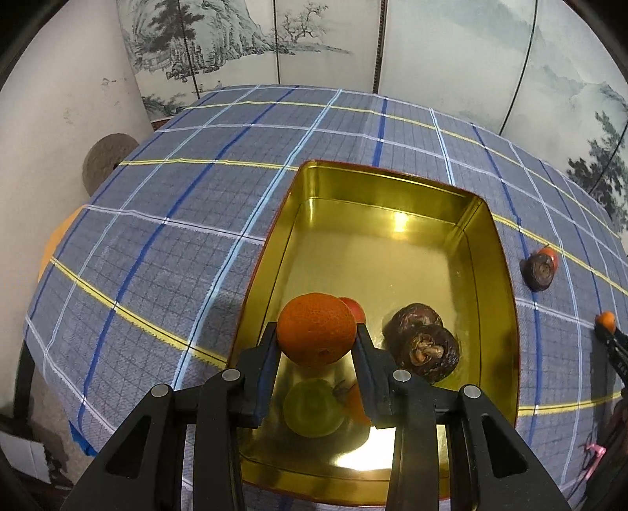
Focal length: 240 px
- Pick the farther one: point (512,315) or the gold tin at (487,244).
- the gold tin at (487,244)
- distance from camera to the green fruit at (314,409)?
- 11.4 cm
- Which is closer to the camera if you compare point (347,98) and point (265,403)?
- point (265,403)
